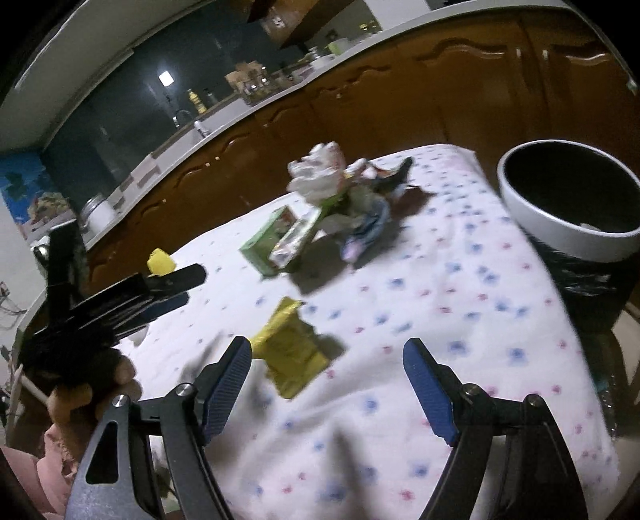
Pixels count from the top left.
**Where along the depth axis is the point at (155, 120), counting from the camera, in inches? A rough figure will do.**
It's about 54in away.

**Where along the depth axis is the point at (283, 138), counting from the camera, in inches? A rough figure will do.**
It's about 53in away.

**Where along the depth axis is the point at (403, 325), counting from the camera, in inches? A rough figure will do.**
It's about 7in away.

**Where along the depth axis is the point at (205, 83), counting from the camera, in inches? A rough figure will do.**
It's about 54in away.

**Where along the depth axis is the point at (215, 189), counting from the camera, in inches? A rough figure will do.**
It's about 52in away.

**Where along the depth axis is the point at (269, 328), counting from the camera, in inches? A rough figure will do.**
It's about 6in away.

